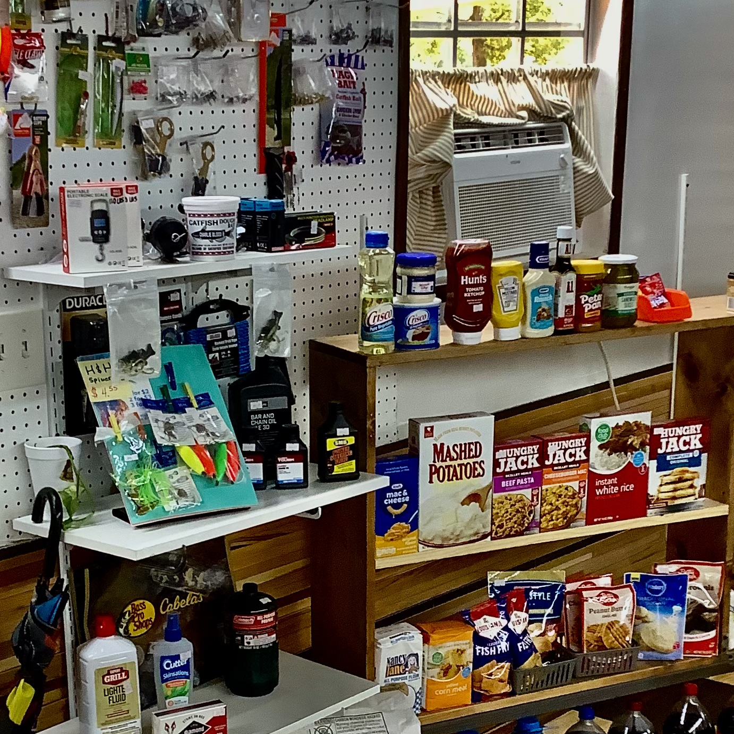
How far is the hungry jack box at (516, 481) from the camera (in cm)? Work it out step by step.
Edge pixels: (519, 437), (515, 537)
Physical span ≈ 19.1 cm
Apparent span = sqrt((519 - 515)^2 + (537 - 437)^2) = 100 px
Focal length ≈ 1550 px
Distance = focal length * physical span / apparent span = 1550 * 19.1 / 100 = 296.1 cm
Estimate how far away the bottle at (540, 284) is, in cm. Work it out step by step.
Edge pixels: (539, 241), (536, 338)
Physical span ≈ 18.1 cm
Apparent span = sqrt((539 - 536)^2 + (338 - 241)^2) = 97 px
Distance = focal length * physical span / apparent span = 1550 * 18.1 / 97 = 289.2 cm
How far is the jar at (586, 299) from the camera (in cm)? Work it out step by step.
Edge pixels: (588, 258), (591, 330)
Physical span ≈ 13.7 cm
Apparent span = sqrt((591 - 588)^2 + (330 - 258)^2) = 72 px
Distance = focal length * physical span / apparent span = 1550 * 13.7 / 72 = 294.9 cm
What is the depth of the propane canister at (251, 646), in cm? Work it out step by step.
Edge pixels: (252, 582), (251, 697)
Physical span ≈ 20.9 cm
Apparent span = sqrt((252 - 251)^2 + (697 - 582)^2) = 115 px
Distance = focal length * physical span / apparent span = 1550 * 20.9 / 115 = 281.7 cm
